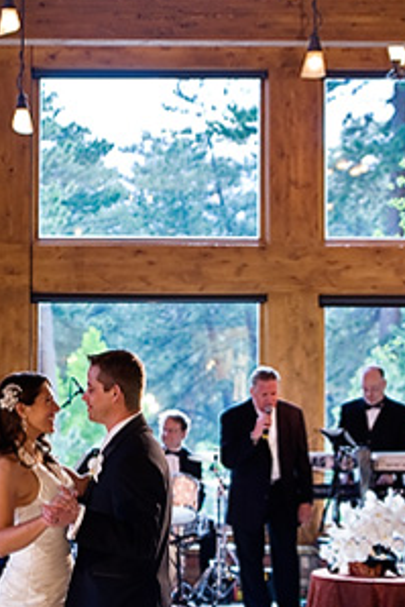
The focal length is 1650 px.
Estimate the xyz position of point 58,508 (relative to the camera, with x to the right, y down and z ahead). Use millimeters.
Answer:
(-465, 658, 5307)

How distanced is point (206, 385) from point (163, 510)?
873cm

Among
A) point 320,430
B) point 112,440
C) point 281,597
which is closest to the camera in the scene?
point 112,440

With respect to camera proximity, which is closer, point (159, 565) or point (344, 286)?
point (159, 565)

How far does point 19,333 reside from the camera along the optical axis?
1385 cm

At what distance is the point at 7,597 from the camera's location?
578cm

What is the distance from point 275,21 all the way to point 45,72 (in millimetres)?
3780

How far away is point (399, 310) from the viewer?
46.4 feet

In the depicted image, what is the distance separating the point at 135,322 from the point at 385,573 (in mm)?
6296

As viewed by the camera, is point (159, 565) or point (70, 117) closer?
point (159, 565)

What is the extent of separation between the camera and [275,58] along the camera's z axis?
14.0m

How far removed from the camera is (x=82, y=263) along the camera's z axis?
1392cm

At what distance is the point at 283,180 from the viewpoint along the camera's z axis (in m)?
14.0

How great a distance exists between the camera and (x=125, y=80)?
46.6 ft

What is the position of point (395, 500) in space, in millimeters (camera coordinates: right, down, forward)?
(950, 966, 8195)

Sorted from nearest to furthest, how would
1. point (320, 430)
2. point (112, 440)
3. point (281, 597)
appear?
point (112, 440) < point (281, 597) < point (320, 430)

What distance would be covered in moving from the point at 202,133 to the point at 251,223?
0.88 m

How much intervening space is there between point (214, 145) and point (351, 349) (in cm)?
210

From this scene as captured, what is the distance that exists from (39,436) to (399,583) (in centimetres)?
262

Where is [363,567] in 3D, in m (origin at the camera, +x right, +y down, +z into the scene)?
(0.78, 1.28, 8.08)

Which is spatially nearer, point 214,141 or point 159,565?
point 159,565

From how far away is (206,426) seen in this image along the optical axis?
14.2 metres

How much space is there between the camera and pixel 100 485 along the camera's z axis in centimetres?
550
